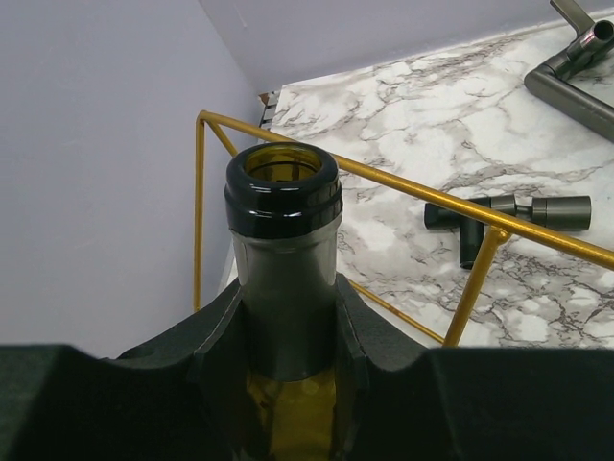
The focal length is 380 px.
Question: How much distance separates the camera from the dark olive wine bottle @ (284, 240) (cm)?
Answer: 9.2 centimeters

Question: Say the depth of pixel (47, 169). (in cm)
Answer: 28.3 centimeters

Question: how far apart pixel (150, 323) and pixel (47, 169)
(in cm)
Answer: 16.3 centimeters

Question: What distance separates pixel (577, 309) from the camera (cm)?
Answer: 28.0 centimeters

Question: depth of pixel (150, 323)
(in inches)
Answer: 14.3 inches

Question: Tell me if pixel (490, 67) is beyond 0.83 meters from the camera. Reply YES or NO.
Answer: NO

